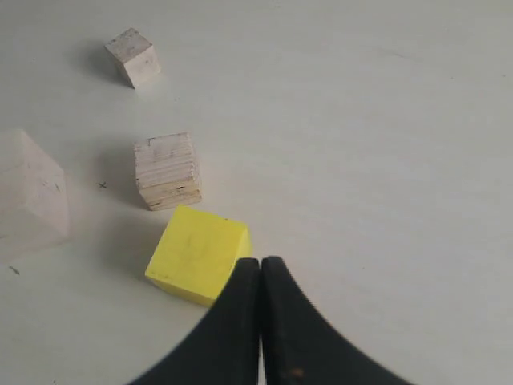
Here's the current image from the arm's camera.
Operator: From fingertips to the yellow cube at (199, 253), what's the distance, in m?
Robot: Close to 0.182 metres.
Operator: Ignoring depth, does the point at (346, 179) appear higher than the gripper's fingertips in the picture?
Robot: Yes.
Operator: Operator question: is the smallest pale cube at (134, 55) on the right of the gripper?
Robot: no
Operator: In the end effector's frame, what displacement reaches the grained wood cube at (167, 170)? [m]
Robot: In the end effector's own frame, reaching the grained wood cube at (167, 170) takes a move of 0.075 metres left, 0.041 metres down and 0.223 metres forward.
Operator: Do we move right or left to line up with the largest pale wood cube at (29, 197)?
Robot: My answer: left.
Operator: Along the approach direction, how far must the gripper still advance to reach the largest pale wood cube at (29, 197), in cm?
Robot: Approximately 18.6 centimetres.
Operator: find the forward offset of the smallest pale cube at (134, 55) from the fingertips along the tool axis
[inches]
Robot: 13.2 inches forward.
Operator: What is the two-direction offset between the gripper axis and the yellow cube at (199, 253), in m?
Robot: The alignment correction needed for the yellow cube at (199, 253) in the end effector's frame is 0.042 metres left and 0.084 metres down.
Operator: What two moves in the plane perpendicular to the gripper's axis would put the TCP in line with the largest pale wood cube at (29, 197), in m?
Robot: Move the gripper 0.175 metres left and 0.050 metres down.
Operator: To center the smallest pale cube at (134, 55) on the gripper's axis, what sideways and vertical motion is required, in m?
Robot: Aligning the claw with the smallest pale cube at (134, 55) in the gripper frame takes 0.125 metres left and 0.046 metres up.
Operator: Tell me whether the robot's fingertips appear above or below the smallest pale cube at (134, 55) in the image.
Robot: The robot's fingertips appear below the smallest pale cube at (134, 55) in the image.
